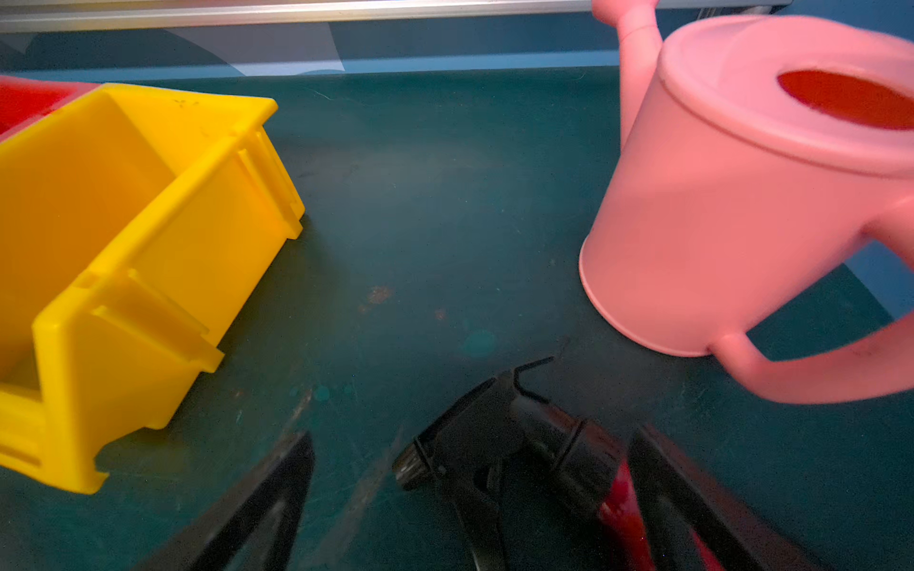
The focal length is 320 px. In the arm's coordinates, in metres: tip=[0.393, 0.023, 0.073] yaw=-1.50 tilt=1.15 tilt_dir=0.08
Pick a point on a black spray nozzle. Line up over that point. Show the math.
Black spray nozzle: pixel (494, 434)
Where the gripper would land: (456, 472)
Offset right in the image ≈ 0.016 m
Offset up in the image ≈ 0.012 m
Image right, in the arm's axes = (cos(yaw), sin(yaw)) = (cos(-1.50), sin(-1.50)) = (0.071, -0.997)
Image up, in the arm's axes = (-sin(yaw), cos(yaw)) = (0.997, 0.071)
Move = offset right × image right + offset up × image up = 0.016 × (0.071, -0.997) + 0.012 × (0.997, 0.071) = (0.013, -0.015) m
Target = tip + move = (0.393, 0.023) + (0.013, -0.015) = (0.406, 0.008) m
Distance to move = √(0.013² + (-0.015)²) = 0.01985 m
Lined up already (within 0.02 m)? 0.01985 < 0.02, so yes
